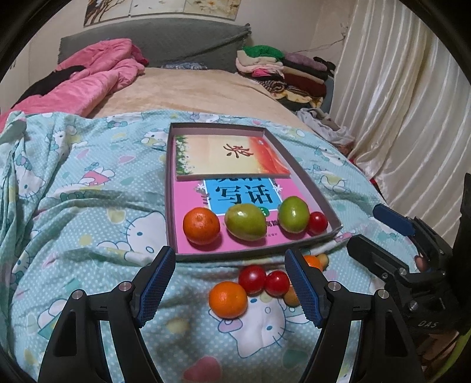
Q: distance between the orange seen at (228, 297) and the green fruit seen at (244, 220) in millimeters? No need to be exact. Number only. 82
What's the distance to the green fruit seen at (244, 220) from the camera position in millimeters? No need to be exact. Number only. 195
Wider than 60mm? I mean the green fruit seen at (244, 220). No
